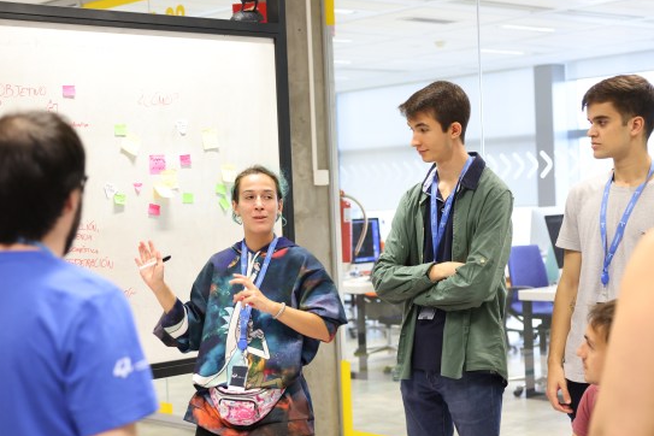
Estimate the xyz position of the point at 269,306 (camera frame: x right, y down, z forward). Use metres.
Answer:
(-0.17, 0.25, 2.96)

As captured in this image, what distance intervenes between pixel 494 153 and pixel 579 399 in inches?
93.6

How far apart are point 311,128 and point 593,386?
11.1 ft

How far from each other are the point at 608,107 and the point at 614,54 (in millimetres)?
1910

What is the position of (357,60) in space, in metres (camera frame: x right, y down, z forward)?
(0.17, -0.90, 5.95)

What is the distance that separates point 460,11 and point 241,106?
69.3 inches

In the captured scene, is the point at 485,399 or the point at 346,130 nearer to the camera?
the point at 485,399

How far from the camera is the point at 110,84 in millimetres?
3866

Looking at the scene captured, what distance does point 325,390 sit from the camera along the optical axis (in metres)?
5.91

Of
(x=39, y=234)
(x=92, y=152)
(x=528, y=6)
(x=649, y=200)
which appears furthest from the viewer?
(x=528, y=6)

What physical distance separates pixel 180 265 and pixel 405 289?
3.79 ft

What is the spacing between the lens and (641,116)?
10.1 ft

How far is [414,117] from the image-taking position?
3.34 m

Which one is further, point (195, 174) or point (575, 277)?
point (195, 174)

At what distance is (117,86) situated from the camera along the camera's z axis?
12.7 ft

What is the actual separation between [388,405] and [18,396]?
4690 mm

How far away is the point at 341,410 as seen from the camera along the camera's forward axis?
598cm

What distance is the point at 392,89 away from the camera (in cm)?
583

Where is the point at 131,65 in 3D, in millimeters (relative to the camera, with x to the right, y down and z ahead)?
(-746, -583, 3931)

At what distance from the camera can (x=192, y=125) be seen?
4106 mm

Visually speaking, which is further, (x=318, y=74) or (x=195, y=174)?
(x=318, y=74)

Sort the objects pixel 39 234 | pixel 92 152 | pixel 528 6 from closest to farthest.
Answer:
1. pixel 39 234
2. pixel 92 152
3. pixel 528 6

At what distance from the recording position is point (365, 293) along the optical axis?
6.34 metres
